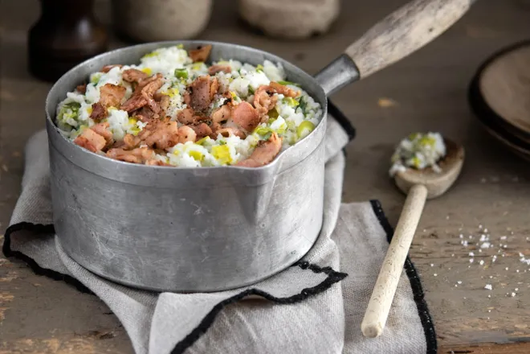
### Does the pot rim seen at (163, 168) fall at a range of less than 90 cm from the camera? Format: JSON
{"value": true}

### How far into the scene is the point at (406, 26), counting from the camera (cm)? Format: JSON
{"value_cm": 80.7}

### Give me the depth of the creamy rice seen at (174, 87). Give it in cm. Format: JSON
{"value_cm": 75.1}

### Please tell me the depth of the browned bacon piece seen at (263, 153) as seen from the camera. Give it in cm. Format: JSON
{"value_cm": 68.5}

### How much distance separates the camera from the point at (529, 203) (cm)? Format: JSON
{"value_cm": 83.2}

### Between the point at (45, 51) and the point at (137, 55), which is at greater depth? Format: JSON
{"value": "point at (45, 51)"}

